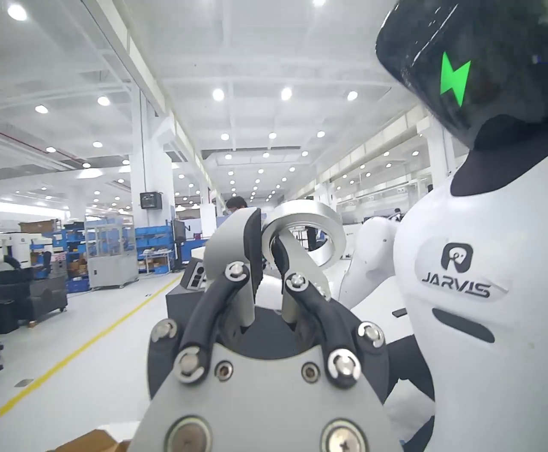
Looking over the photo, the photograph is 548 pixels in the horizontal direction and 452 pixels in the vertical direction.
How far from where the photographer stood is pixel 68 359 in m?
2.012

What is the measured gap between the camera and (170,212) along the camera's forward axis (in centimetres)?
603.3

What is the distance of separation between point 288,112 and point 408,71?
21.967ft

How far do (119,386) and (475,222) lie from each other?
246.9cm

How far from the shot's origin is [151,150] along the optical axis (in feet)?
18.675

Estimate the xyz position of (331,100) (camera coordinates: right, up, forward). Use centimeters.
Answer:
(181.4, 362.3, 568.4)

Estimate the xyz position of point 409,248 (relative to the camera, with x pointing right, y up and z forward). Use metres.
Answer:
(0.197, -0.028, 0.279)

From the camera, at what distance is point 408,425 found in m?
1.067

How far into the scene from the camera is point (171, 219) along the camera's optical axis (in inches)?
238.56

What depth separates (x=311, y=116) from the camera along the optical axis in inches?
248.04

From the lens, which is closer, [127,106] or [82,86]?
[82,86]

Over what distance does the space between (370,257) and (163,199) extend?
642.1cm

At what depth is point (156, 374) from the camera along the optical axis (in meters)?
0.061

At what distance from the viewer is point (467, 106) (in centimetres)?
22.6

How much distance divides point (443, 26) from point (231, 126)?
7245mm

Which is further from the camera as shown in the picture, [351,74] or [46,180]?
[46,180]

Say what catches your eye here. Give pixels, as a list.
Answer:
- metal ring (299, 209)

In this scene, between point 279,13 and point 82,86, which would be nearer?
point 279,13
